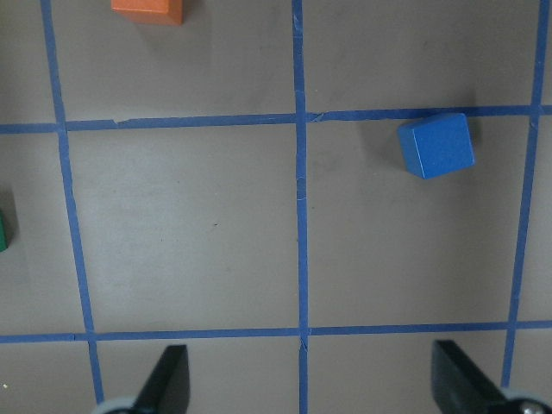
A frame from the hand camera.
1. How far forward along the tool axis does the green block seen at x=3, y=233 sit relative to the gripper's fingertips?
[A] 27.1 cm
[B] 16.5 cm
[A] 27.1 cm
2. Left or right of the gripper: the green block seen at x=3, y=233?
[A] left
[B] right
[A] left
